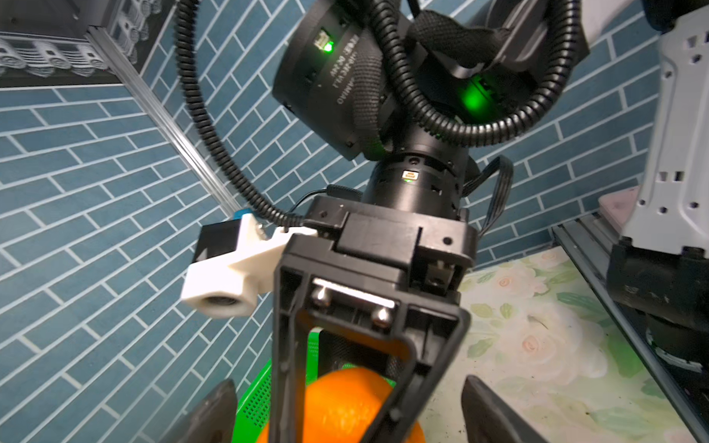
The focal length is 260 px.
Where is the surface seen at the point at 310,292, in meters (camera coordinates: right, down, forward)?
(-0.017, 0.025, 0.094)

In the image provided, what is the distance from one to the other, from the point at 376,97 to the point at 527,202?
601mm

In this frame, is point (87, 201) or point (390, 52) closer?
point (390, 52)

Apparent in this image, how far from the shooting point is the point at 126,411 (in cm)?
44.2

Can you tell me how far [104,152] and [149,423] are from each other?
0.556 m

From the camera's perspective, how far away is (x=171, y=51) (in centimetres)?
64.6

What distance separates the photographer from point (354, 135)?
0.125m

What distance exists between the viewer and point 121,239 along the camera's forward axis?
0.544 m

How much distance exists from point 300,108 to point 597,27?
136 mm

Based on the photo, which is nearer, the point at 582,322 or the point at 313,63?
the point at 313,63

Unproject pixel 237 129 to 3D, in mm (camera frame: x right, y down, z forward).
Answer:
(-311, -224, 690)

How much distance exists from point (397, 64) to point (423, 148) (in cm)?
3.6

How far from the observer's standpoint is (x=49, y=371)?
0.391 m

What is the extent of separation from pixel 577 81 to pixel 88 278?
96.3 cm

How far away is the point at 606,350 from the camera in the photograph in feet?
1.152

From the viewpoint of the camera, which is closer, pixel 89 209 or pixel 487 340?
pixel 487 340

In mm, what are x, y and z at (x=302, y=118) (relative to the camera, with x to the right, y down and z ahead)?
(-26, -47, 129)

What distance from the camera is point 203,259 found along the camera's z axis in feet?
0.407

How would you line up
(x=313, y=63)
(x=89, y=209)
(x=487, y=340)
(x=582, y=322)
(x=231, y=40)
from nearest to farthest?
(x=313, y=63), (x=582, y=322), (x=487, y=340), (x=89, y=209), (x=231, y=40)

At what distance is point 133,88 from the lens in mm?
685

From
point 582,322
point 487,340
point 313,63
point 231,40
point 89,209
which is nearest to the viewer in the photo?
point 313,63

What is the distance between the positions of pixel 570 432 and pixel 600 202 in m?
0.411

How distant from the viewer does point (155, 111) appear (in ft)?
2.304
